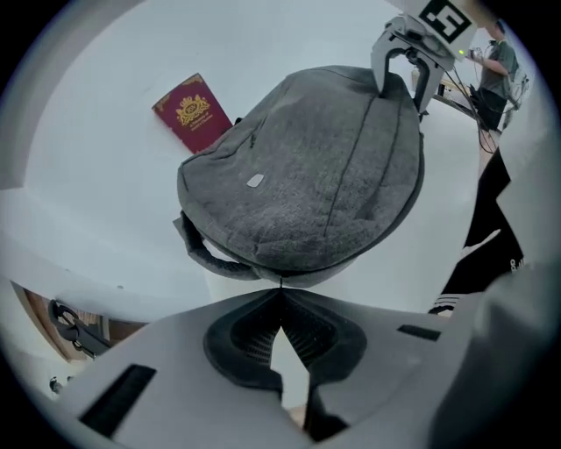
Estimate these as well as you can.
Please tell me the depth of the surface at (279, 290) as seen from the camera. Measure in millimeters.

about 101 mm

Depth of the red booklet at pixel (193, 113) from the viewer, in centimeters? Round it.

about 27 cm

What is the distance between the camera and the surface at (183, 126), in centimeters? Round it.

about 28 cm

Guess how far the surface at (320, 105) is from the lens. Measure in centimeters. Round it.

about 13 cm

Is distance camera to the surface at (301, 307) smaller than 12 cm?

yes

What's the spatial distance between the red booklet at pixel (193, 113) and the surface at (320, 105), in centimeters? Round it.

about 38 cm

